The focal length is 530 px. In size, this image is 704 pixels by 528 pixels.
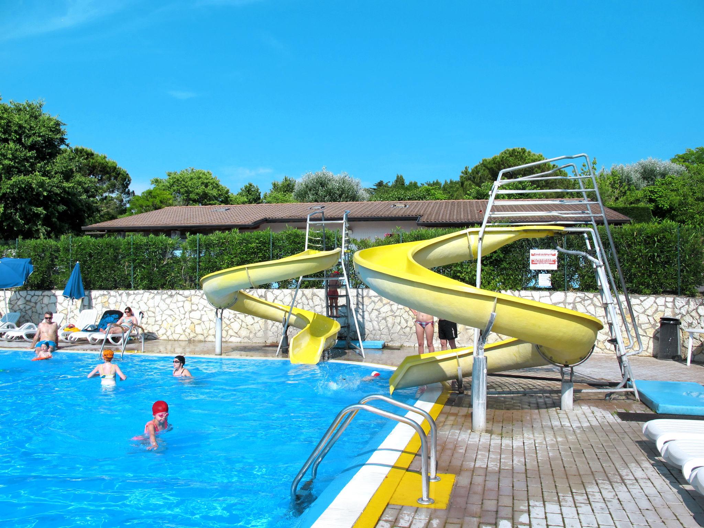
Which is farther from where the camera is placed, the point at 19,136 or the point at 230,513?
the point at 19,136

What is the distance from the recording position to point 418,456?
5609mm

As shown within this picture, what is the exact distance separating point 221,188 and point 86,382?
54.6m

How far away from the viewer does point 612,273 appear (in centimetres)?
1422

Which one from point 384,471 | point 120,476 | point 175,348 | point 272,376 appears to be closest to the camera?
point 384,471

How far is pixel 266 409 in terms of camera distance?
980 cm

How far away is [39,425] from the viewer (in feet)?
29.7

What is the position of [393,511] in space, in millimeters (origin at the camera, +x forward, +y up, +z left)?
(4188, -1971, -332)

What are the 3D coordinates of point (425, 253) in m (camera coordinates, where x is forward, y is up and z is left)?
(8.58, 0.17, -1.20)

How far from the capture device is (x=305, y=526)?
13.8ft

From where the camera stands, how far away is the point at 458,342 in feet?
48.7

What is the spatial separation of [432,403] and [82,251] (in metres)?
15.1

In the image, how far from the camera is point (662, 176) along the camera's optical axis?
43469 millimetres

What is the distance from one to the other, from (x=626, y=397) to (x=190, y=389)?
8.22 meters

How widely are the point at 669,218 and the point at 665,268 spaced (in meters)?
25.7

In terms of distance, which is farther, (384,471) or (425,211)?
(425,211)

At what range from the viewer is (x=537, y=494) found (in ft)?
14.9

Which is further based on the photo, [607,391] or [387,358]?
[387,358]

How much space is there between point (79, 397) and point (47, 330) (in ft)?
16.4

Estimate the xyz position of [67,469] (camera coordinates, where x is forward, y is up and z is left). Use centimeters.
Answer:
(729, -284, 393)

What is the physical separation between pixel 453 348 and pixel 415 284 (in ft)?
17.9

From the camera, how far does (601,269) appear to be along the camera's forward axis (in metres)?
8.27

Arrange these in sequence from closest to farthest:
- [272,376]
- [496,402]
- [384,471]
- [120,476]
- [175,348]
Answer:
[384,471], [120,476], [496,402], [272,376], [175,348]
